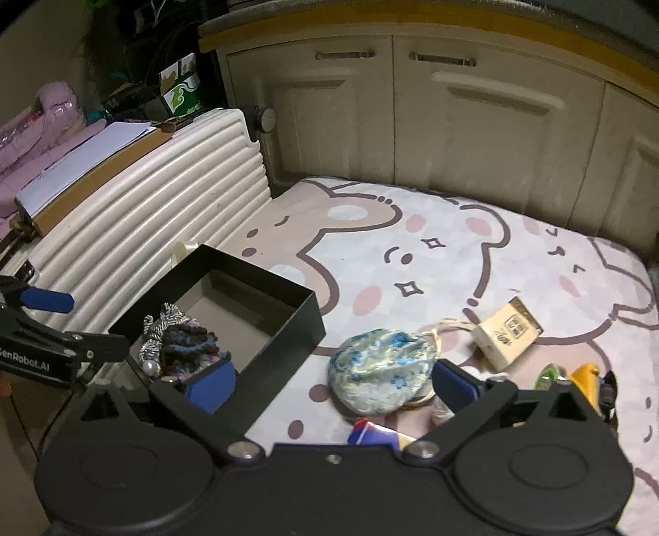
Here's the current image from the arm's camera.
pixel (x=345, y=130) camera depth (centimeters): 52.9
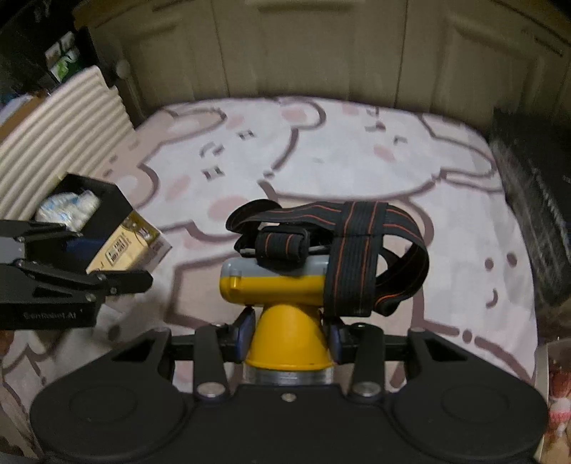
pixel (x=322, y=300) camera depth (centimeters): 11.5
